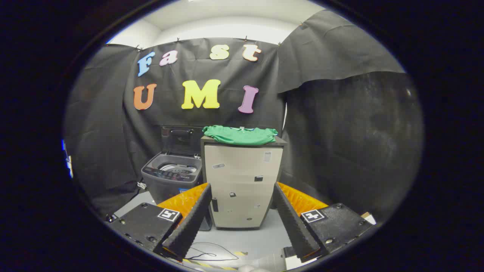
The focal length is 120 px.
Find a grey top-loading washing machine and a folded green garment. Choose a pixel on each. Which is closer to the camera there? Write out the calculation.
Grey top-loading washing machine: at (170, 180), depth: about 49.8 cm
Folded green garment: at (241, 135), depth: about 57.1 cm
Depths: 49.8 < 57.1
Closer to the camera: grey top-loading washing machine
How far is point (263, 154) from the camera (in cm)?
52.1
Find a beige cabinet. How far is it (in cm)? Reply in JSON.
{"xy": [242, 181], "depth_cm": 55.4}
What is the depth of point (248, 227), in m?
0.795
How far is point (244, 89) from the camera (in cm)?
106.7
